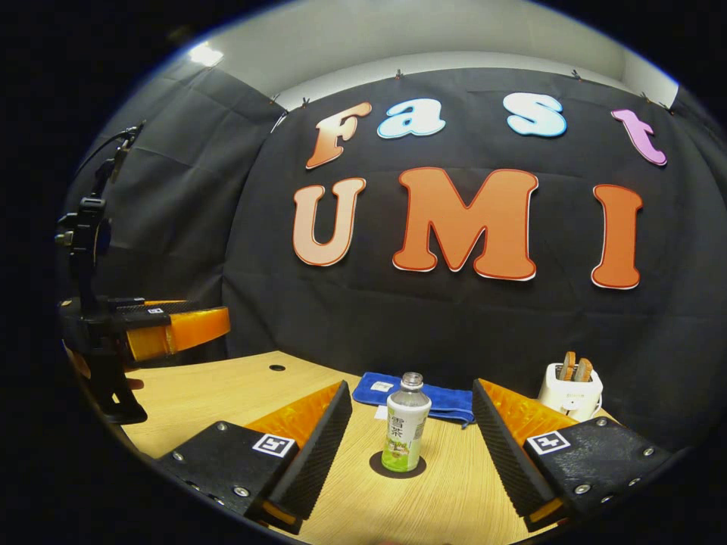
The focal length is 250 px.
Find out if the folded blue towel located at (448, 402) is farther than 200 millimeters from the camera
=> Yes
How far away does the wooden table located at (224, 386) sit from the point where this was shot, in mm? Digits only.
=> 487
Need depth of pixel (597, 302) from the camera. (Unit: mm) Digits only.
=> 363
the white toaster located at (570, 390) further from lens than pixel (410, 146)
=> No
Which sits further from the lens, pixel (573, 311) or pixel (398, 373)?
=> pixel (398, 373)
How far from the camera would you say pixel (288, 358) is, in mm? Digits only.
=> 771
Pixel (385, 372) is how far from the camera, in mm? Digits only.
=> 633
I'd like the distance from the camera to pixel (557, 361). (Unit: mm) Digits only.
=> 410
